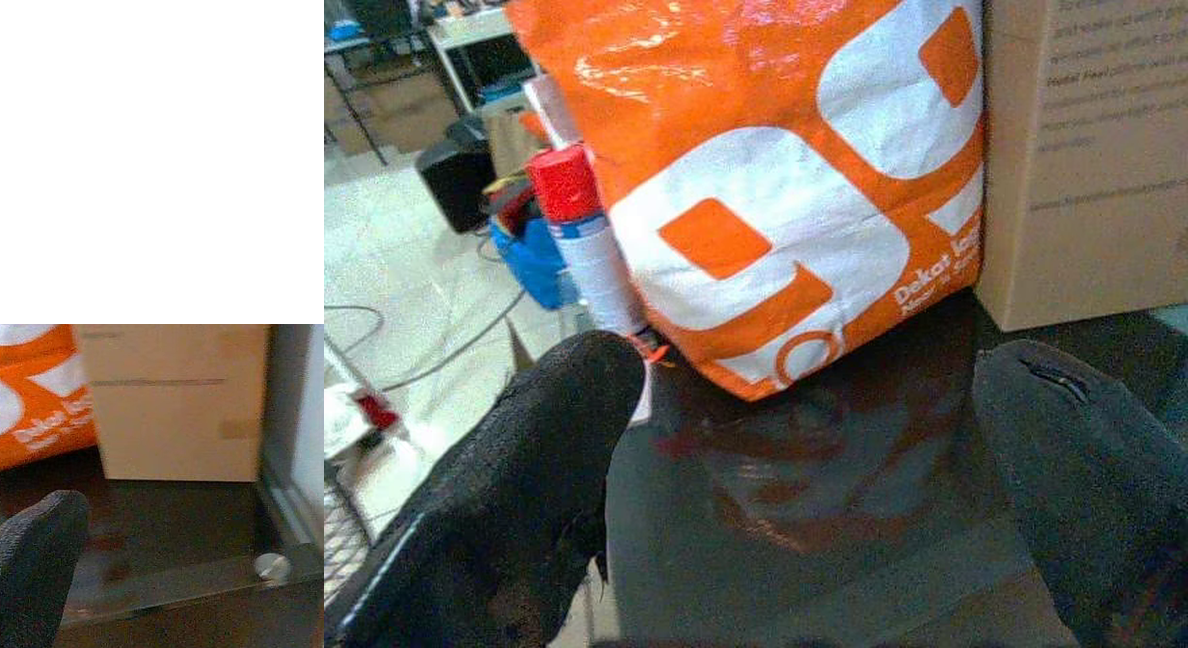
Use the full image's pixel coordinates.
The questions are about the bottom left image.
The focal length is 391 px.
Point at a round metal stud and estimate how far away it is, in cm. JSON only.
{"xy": [272, 566], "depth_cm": 35.4}
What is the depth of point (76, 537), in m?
0.093
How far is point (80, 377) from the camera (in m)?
0.420
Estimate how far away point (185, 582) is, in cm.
34.5
